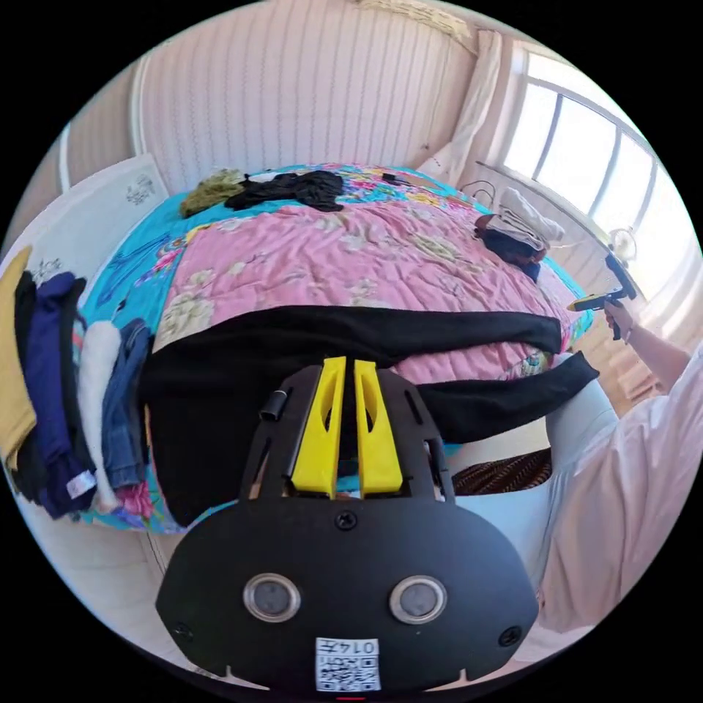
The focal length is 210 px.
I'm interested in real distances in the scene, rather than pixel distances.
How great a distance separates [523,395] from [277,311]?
0.599 metres

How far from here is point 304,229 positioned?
2.086 ft

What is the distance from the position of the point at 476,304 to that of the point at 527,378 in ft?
0.844

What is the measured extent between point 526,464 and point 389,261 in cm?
78.2

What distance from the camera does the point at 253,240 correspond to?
58.0cm

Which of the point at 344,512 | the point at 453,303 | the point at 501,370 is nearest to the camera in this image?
the point at 344,512

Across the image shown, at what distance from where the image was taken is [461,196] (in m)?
1.163

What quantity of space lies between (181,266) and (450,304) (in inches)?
33.97

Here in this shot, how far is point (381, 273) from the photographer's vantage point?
54.2 cm

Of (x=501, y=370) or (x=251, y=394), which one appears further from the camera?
(x=501, y=370)

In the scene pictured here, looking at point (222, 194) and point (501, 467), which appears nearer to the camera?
point (501, 467)

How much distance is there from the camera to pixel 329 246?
594 mm

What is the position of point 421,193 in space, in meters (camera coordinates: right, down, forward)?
(0.466, -1.155, 1.125)

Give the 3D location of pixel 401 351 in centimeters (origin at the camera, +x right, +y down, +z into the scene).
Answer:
(8.9, -1.5, 38.7)

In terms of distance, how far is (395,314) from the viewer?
1.404ft

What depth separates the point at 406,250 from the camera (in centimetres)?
64.8

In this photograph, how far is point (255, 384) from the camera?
12.57 inches

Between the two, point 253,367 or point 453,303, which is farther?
point 453,303

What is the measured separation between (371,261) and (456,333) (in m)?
0.327

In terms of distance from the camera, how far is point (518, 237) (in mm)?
635

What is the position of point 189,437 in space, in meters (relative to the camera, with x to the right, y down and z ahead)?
(-0.280, 0.133, 0.268)

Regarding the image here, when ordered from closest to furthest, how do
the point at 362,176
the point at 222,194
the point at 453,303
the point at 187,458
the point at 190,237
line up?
the point at 187,458
the point at 453,303
the point at 190,237
the point at 222,194
the point at 362,176

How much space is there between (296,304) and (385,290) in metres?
0.221
